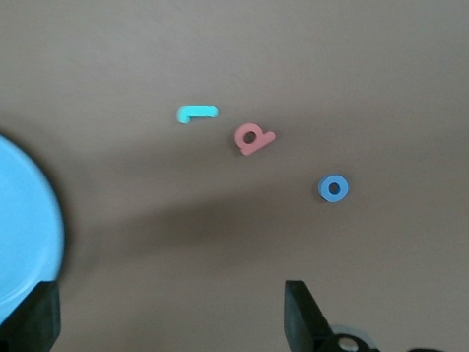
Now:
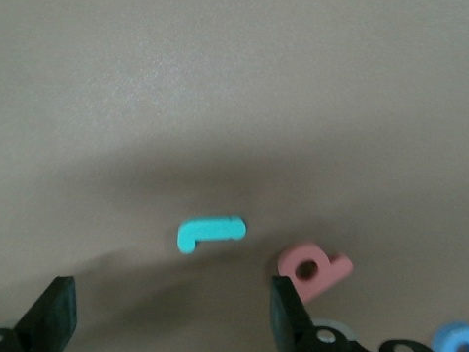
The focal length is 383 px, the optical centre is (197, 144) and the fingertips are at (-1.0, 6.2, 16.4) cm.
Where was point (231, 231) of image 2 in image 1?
[209, 112]
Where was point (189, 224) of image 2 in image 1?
[185, 107]
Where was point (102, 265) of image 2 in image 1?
[136, 130]
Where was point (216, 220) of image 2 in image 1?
[201, 106]
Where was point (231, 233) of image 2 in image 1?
[209, 113]
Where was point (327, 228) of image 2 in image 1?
[263, 115]
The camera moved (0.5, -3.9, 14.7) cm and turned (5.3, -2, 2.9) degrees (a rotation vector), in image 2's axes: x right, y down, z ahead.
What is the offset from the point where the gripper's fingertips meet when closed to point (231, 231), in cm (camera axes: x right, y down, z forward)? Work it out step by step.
Match in image 1: (209, 112)
Lens distortion: small
Without the rotation = (209, 112) rotated by (-5.3, 2, -2.9) degrees = (222, 147)
Parallax in y = 147 - 231 = -84 px
Pixels from centre = 147 - 144 = 3 px
Depth = (focal length · move down - pixels from centre · move ahead) / parallax = (383 · (-3.9) - 3 · 14.7) / (-84) = (-1493.7 - 44.1) / (-84) = -1537.8 / (-84) = 18.3 cm
Right of the camera = (x - centre x) · depth / focal length = (231 - 197) · 18.3 / 383 = 1.6 cm
Down from the camera = (y - centre y) · depth / focal length = (231 - 144) · 18.3 / 383 = 4.2 cm
From the fingertips = (right, down, depth) - fingertips = (1.6, 4.2, 18.3) - (-1.0, 6.2, 16.4) = (2.6, -2.0, 1.9) cm
Between the fingers? no
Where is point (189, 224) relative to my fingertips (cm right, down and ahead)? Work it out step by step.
Match in image 1: (185, 107)
Lens distortion: small
Without the rotation = (185, 107) rotated by (-5.3, 2, -2.9) degrees = (197, 143)
Parallax in y = 143 - 224 = -81 px
Pixels from centre = 143 - 144 = -1 px
Depth = (focal length · move down - pixels from centre · move ahead) / parallax = (383 · (-3.9) - (-1) · 14.7) / (-81) = (-1493.7 - (-14.7)) / (-81) = -1479 / (-81) = 18.3 cm
Right of the camera = (x - centre x) · depth / focal length = (189 - 197) · 18.3 / 383 = -0.4 cm
Down from the camera = (y - centre y) · depth / focal length = (224 - 144) · 18.3 / 383 = 3.8 cm
From the fingertips = (right, down, depth) - fingertips = (-0.4, 3.8, 18.3) - (-1.0, 6.2, 16.4) = (0.6, -2.4, 1.9) cm
Between the fingers? no
